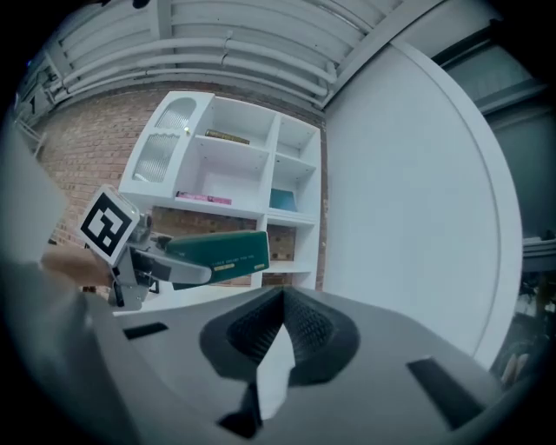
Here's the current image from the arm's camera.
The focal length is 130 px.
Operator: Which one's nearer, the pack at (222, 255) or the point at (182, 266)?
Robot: Closer: the point at (182, 266)
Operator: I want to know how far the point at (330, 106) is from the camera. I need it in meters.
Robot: Approximately 1.187 meters.
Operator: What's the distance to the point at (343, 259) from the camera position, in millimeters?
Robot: Roughly 882 millimeters from the viewpoint.
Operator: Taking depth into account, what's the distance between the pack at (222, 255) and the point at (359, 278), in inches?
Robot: They're about 34.4 inches apart.
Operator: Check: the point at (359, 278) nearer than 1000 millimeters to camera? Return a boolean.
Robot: true
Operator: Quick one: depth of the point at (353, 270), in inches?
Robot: Maybe 31.0 inches.
